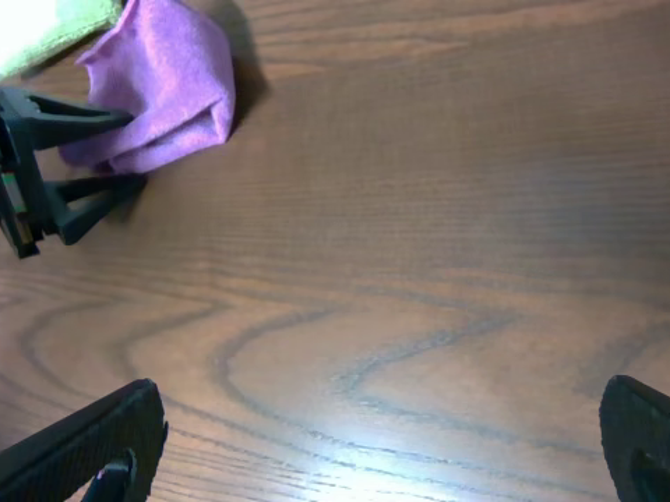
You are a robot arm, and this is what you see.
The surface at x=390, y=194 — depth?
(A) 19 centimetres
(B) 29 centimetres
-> (B)
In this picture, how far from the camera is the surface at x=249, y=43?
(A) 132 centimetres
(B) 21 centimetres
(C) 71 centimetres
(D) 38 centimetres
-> (D)
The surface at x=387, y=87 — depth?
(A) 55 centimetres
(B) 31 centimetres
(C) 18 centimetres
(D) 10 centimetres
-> (B)
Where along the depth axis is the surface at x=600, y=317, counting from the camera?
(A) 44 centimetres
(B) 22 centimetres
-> (B)
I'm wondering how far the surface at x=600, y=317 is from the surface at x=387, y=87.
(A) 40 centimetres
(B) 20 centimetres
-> (B)
